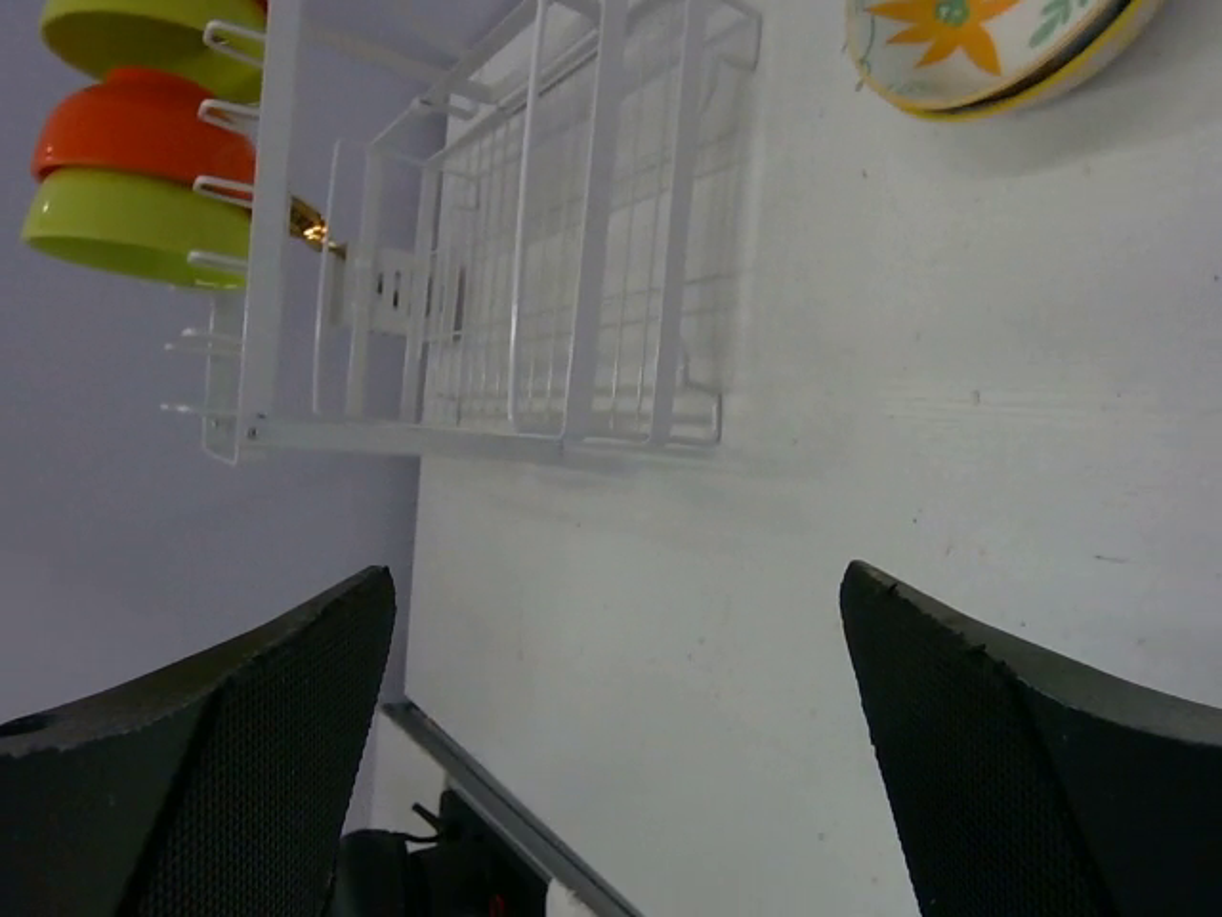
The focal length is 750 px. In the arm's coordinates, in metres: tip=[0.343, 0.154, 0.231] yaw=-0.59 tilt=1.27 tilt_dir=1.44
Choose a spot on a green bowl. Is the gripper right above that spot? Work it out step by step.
Green bowl: at (107, 220)
Going straight down, the gripper lands at: (1109, 569)
Error right in the image ~ -0.279 m
Error up in the image ~ 0.161 m
Image right, in the arm's axes = (cos(yaw), sin(yaw)) = (cos(-0.59), sin(-0.59)) = (0.831, -0.556)
Image up, in the arm's axes = (-sin(yaw), cos(yaw)) = (0.556, 0.831)
Move = error right * image right + error up * image up = -0.279 * (0.831, -0.556) + 0.161 * (0.556, 0.831) = (-0.142, 0.289) m
Target = tip + move = (0.343, 0.154) + (-0.142, 0.289) = (0.201, 0.443) m
Length of the move = sqrt((-0.142)**2 + 0.289**2) = 0.322 m
Lined up (within 0.02 m)? 0.322 >= 0.02, so no
